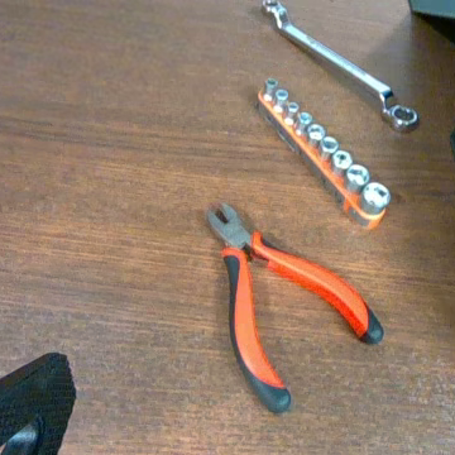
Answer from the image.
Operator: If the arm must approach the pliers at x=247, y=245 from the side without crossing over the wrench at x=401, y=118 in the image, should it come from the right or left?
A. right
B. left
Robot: B
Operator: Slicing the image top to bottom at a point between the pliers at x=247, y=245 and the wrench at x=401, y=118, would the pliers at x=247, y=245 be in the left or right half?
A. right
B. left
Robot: B
